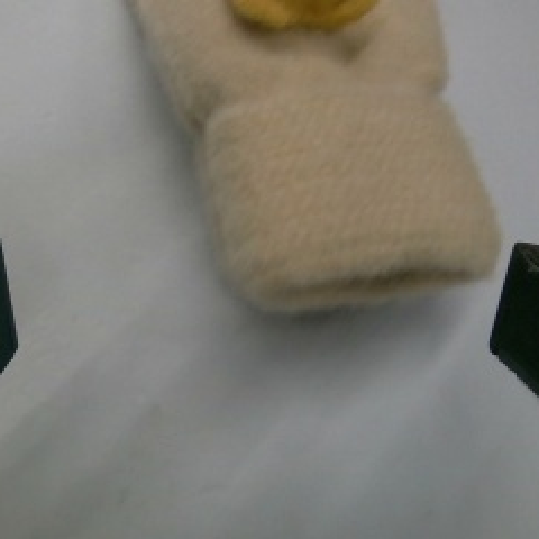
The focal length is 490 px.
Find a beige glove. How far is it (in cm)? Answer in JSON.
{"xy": [353, 212], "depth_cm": 11.6}
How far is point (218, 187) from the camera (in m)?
0.128
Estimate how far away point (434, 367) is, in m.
0.143
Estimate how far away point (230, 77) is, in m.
0.139
